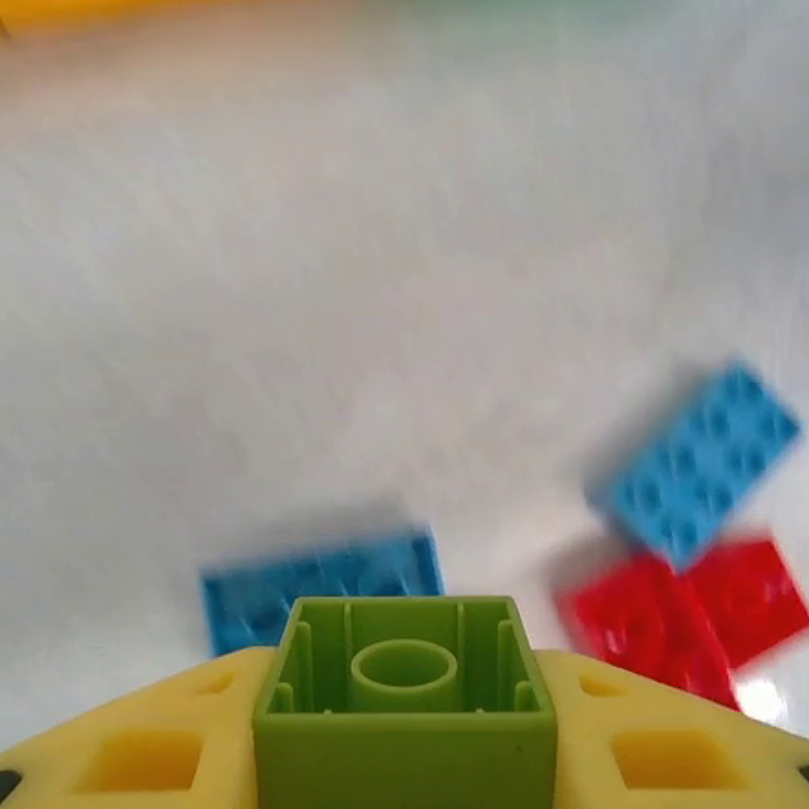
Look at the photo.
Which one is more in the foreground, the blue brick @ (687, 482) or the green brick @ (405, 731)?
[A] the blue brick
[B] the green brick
[B] the green brick
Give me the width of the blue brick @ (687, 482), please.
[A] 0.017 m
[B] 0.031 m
[B] 0.031 m
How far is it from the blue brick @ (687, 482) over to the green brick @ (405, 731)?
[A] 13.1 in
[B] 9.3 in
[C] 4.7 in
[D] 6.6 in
[D] 6.6 in
